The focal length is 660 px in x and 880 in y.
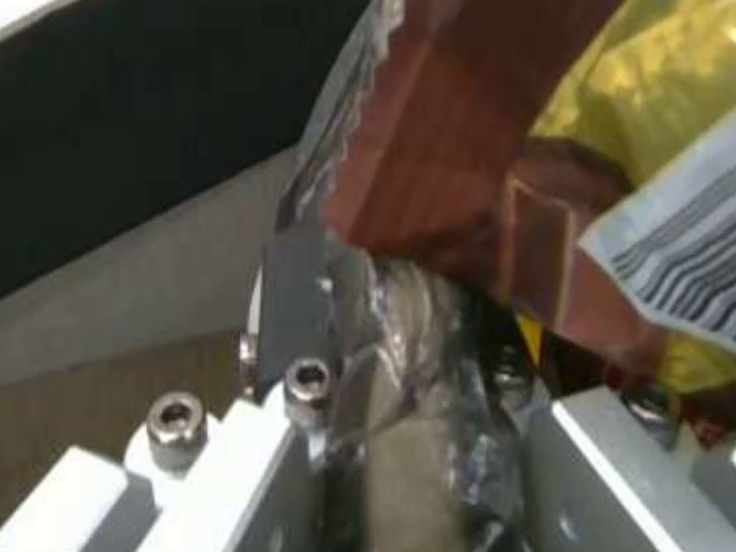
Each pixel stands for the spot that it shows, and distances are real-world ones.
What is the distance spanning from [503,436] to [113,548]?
5.8cm

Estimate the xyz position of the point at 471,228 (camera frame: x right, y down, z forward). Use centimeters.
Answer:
(1.5, -0.6, 10.3)

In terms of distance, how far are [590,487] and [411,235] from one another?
36 mm

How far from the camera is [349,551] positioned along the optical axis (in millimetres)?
97

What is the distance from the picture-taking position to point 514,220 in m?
0.102

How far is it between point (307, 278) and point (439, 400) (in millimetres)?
31

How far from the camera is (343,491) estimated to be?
0.324ft

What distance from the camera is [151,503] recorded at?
8.9cm

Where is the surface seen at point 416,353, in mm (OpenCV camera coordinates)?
(7, 9, 104)

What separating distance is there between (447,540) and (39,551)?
0.054 m

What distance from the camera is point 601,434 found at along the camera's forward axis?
0.094m

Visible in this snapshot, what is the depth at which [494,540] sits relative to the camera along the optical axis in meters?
0.099

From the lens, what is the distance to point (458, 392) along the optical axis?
104 millimetres

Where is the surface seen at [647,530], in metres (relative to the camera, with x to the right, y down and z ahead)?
(0.031, 0.021, 0.081)

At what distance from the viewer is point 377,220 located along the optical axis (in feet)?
0.343

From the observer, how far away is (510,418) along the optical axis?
0.109 m
